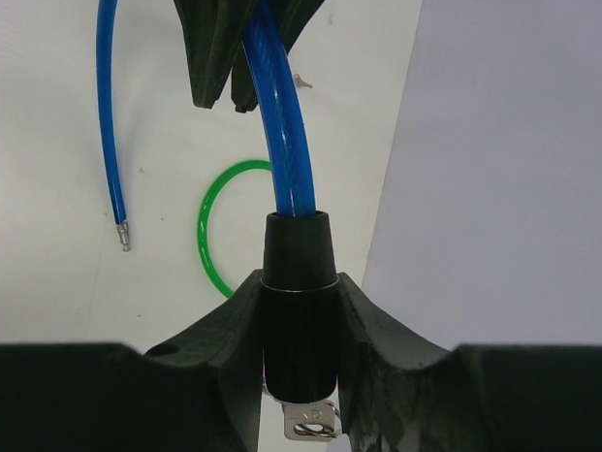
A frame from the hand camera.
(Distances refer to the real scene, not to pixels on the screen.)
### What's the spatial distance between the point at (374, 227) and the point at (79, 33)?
Around 529 millimeters, point to point.

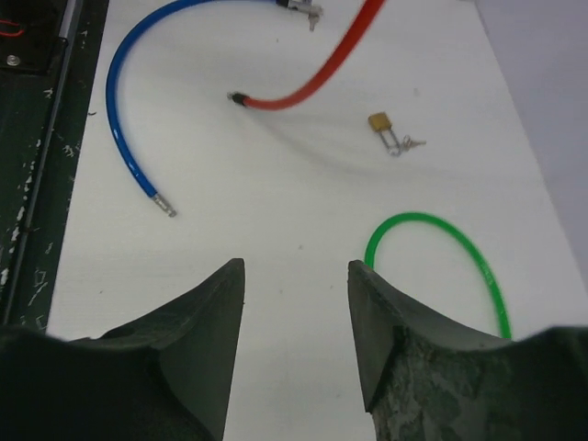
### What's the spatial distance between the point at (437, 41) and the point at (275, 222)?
Around 512 millimeters, point to point.

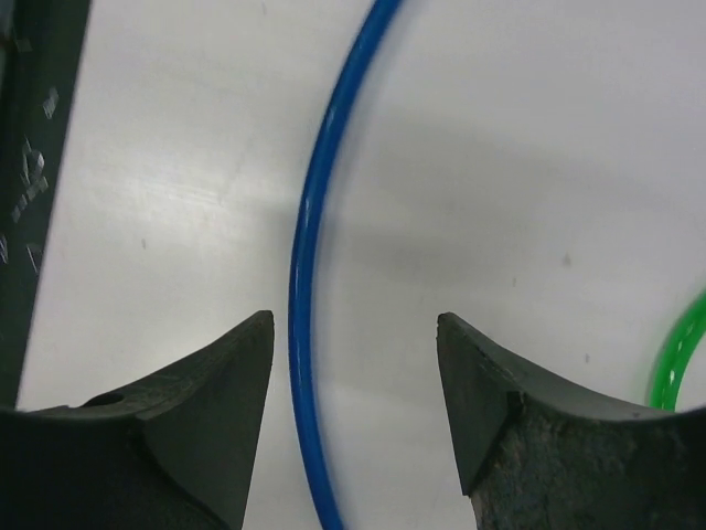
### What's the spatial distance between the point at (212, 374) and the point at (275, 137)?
Around 152 millimeters, point to point.

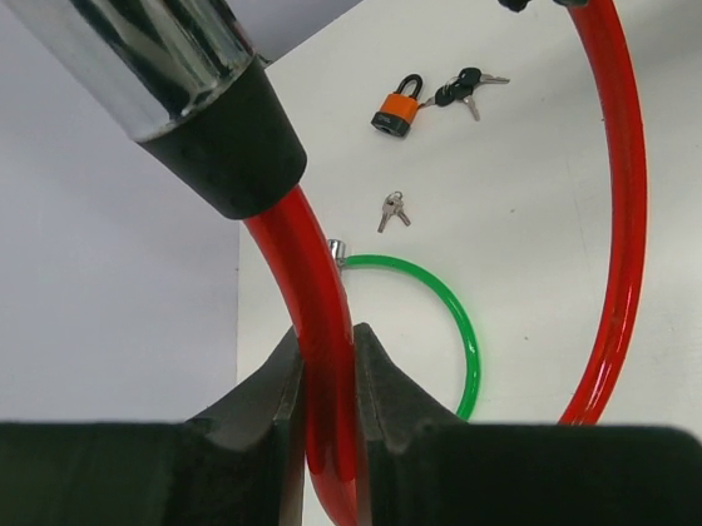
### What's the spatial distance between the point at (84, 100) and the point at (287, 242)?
Around 602 millimeters, point to point.

